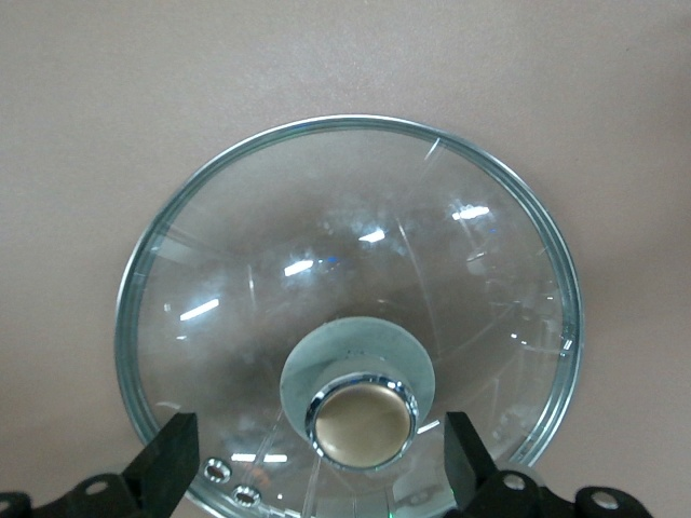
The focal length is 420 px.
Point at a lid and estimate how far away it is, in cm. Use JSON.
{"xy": [329, 221], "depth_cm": 20.6}
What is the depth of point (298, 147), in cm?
19.8
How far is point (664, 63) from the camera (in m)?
0.198
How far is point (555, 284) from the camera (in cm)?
21.8
